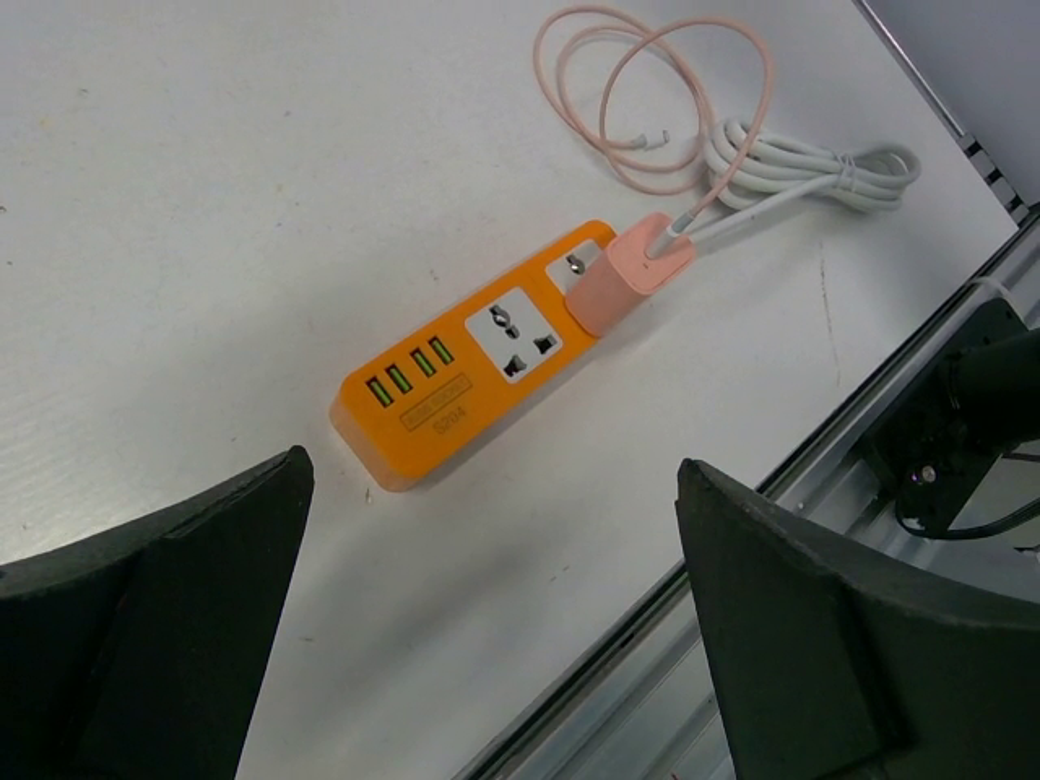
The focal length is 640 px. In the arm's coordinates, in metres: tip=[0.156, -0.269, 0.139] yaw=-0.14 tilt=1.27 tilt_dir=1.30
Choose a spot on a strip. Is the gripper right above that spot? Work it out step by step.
Strip: at (473, 382)
Spot straight below the gripper: (385, 538)
Error right in the picture ≈ 0.026 m
Error up in the picture ≈ 0.061 m
Picture right, in the arm's axes = (cos(yaw), sin(yaw)) = (cos(-0.14), sin(-0.14)) = (0.990, -0.140)
Picture up, in the arm's axes = (-sin(yaw), cos(yaw)) = (0.140, 0.990)
Move = error right * picture right + error up * picture up = 0.026 * (0.990, -0.140) + 0.061 * (0.140, 0.990) = (0.034, 0.057) m
New position = tip + move = (0.156, -0.269) + (0.034, 0.057) = (0.190, -0.212) m
Distance to move = sqrt(0.034^2 + 0.057^2) = 0.066 m
Lined up (within 0.02 m)? 0.066 >= 0.02, so no
